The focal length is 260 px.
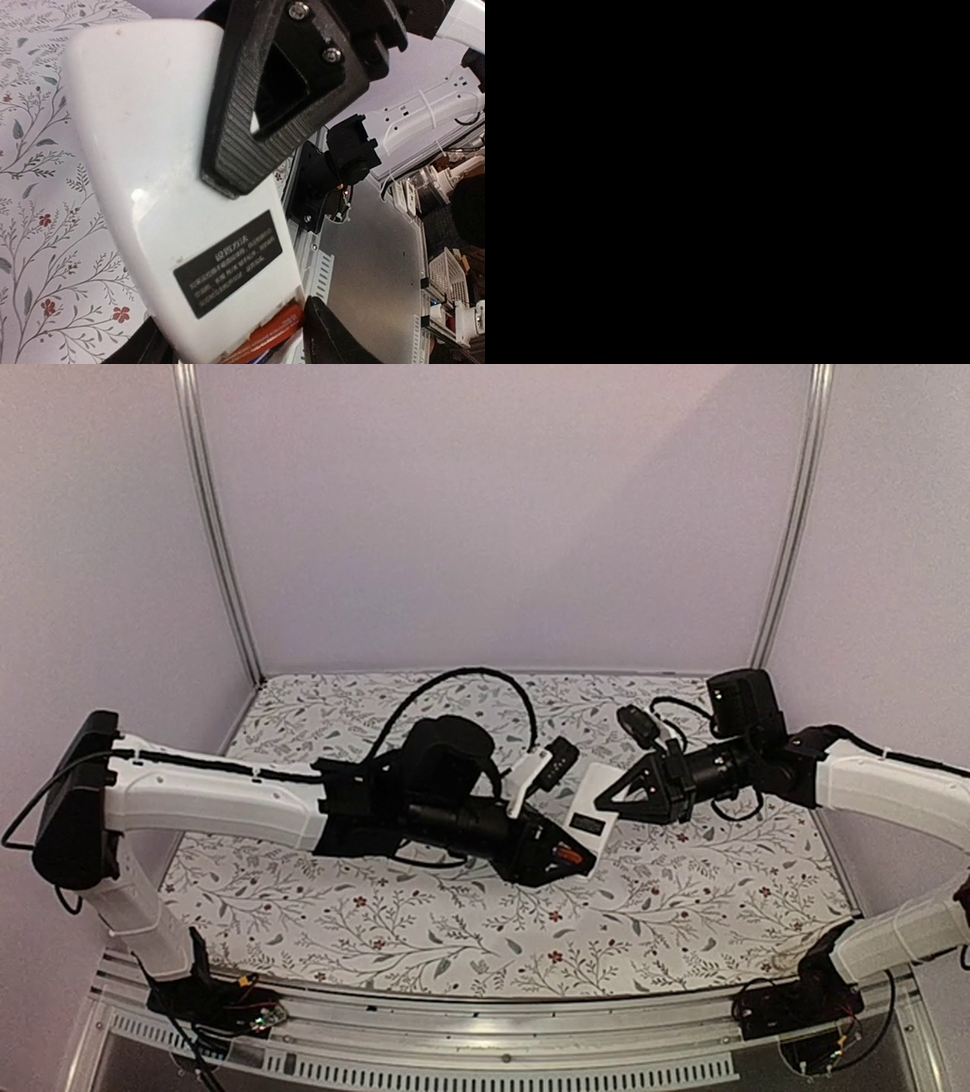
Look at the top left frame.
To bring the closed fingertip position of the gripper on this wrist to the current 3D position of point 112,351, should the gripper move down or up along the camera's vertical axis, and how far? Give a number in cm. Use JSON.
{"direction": "down", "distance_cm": 11.3}

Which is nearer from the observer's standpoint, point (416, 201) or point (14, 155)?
point (14, 155)

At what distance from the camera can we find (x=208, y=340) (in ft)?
0.209

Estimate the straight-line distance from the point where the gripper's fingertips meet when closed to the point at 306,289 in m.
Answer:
0.289

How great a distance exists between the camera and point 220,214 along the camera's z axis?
0.225 feet

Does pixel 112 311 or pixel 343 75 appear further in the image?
pixel 112 311

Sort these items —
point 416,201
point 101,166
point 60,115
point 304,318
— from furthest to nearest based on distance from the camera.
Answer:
point 416,201 > point 60,115 > point 304,318 > point 101,166

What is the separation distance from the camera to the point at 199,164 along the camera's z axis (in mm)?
65

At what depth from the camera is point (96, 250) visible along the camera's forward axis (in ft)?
0.751

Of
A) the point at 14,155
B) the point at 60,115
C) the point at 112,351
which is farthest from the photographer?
the point at 60,115

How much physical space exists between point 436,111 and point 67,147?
476 mm

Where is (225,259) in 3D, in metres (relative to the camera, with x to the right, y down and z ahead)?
(-0.004, 0.023, 0.069)

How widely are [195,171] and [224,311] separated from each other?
0.041 m

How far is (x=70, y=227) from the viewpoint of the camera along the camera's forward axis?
225mm

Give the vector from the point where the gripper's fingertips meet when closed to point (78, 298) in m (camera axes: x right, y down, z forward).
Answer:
(-0.156, 0.063, 0.104)

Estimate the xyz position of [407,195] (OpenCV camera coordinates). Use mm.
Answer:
(522, 56, 693)

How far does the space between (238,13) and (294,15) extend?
0.021 m

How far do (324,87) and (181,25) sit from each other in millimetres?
58

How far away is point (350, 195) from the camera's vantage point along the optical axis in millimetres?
508

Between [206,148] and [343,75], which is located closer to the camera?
[206,148]

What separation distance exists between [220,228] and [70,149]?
0.916 ft

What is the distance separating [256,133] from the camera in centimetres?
7.2

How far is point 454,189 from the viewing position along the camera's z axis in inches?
36.30

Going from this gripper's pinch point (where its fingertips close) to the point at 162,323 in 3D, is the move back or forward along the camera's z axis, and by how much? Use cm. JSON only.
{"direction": "back", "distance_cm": 3.3}

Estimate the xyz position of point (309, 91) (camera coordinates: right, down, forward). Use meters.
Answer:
(0.028, -0.035, 0.098)

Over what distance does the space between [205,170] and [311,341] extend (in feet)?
0.242

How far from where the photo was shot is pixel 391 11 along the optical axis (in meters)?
0.075
